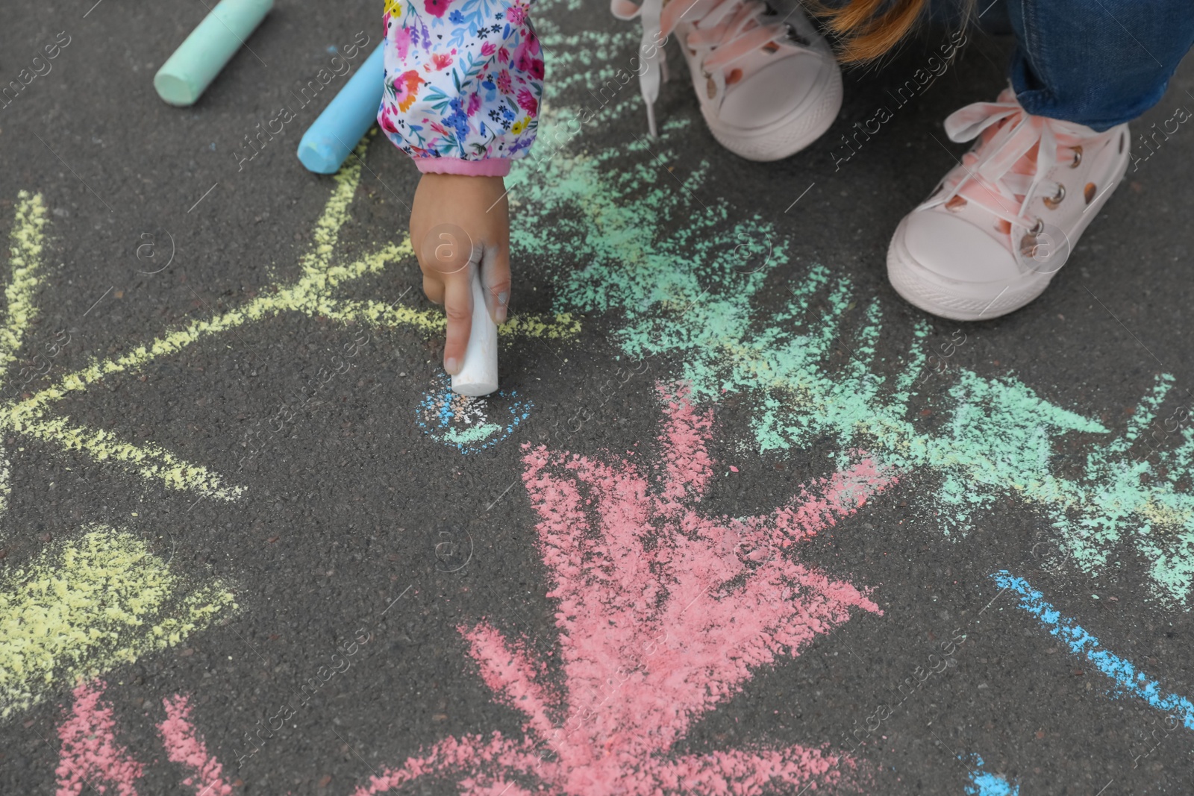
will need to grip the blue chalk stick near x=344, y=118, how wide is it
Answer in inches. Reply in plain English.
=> Just about 1 inch.
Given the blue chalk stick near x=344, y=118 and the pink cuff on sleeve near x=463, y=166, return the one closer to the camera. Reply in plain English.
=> Closer: the pink cuff on sleeve
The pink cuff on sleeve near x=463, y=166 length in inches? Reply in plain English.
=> It's about 2 inches long.
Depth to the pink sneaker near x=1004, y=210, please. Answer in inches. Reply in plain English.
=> 27 inches or so.
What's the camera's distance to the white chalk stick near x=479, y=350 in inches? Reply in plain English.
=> The camera is 25 inches from the white chalk stick near x=479, y=350.
